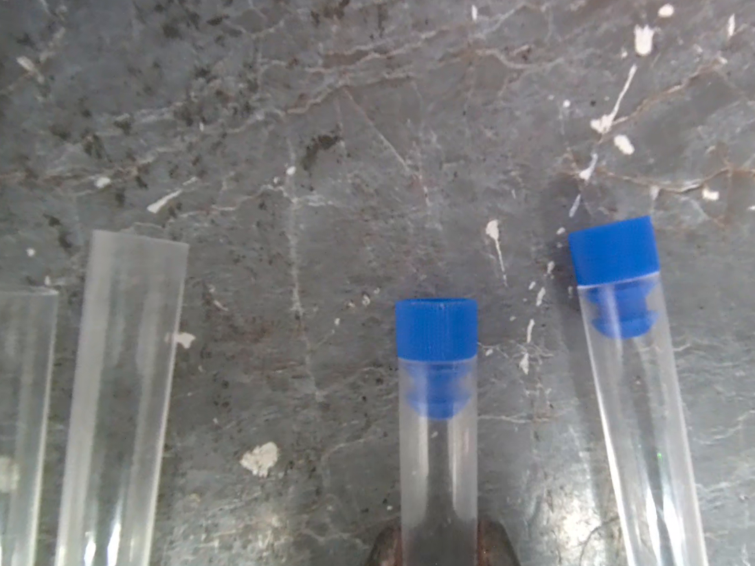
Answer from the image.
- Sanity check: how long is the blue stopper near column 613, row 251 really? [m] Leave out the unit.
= 0.015
